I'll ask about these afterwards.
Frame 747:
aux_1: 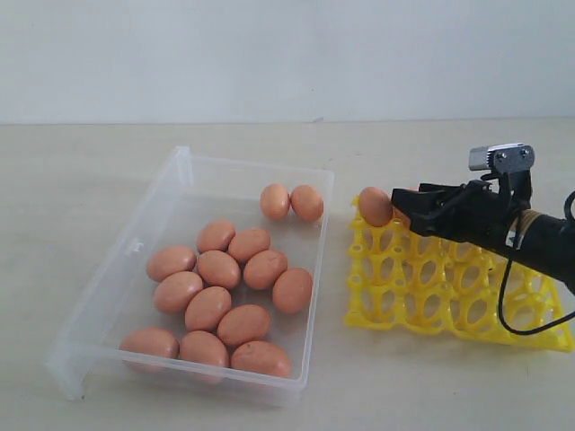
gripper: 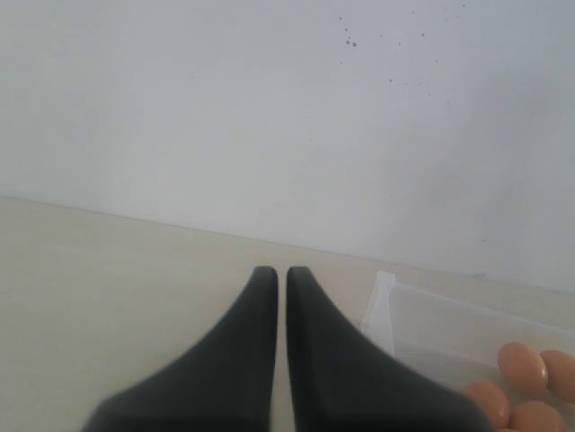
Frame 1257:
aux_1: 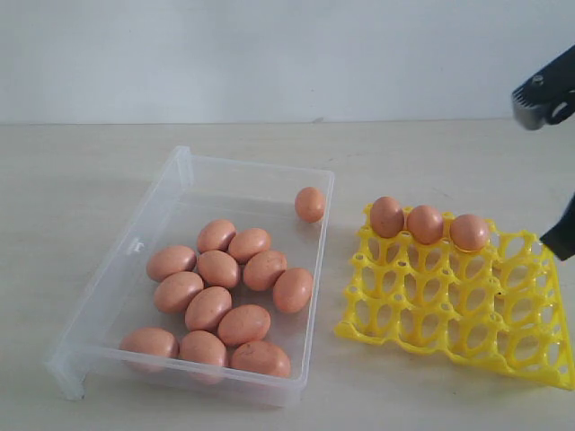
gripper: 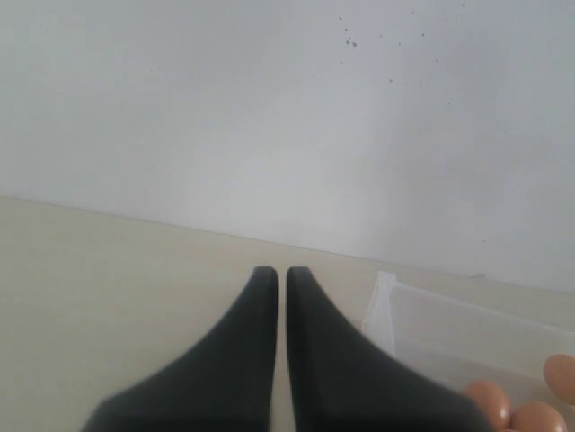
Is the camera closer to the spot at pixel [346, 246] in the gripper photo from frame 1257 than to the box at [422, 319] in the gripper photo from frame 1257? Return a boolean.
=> False
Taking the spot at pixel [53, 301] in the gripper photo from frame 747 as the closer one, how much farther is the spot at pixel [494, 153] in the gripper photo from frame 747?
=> Roughly 8.3 centimeters.
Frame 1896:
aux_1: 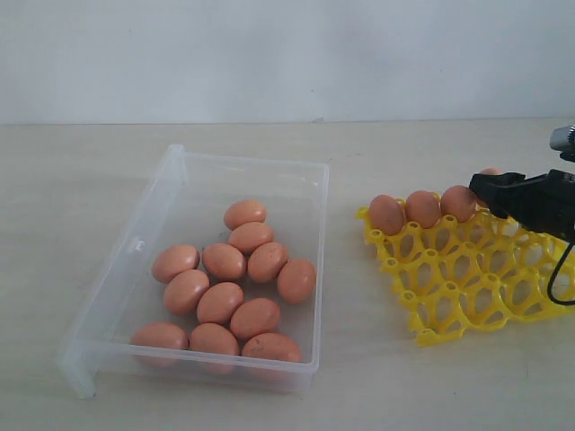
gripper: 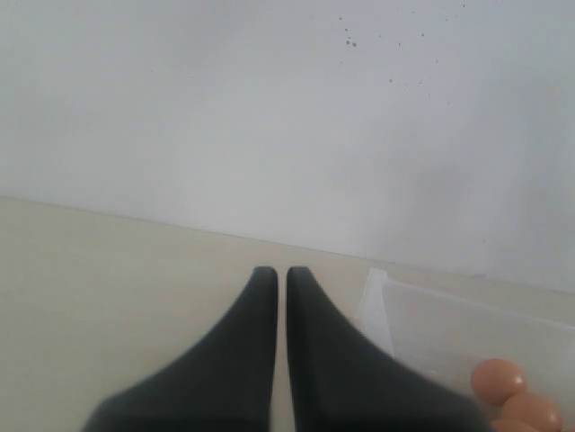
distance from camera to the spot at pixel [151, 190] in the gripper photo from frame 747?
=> Roughly 63.2 centimeters.
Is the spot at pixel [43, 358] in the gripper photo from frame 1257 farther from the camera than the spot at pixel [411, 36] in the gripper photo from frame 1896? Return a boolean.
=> False
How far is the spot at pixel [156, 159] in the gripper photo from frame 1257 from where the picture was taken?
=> Roughly 60.6 centimeters.
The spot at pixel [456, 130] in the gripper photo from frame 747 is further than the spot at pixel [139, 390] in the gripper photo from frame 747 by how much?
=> Roughly 48.7 centimeters.
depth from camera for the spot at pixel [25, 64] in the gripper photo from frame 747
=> Roughly 58.2 centimeters.
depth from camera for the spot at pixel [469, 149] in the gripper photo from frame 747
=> Roughly 55.3 centimeters.
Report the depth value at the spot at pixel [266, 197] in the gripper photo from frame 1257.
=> Roughly 60.6 centimeters.
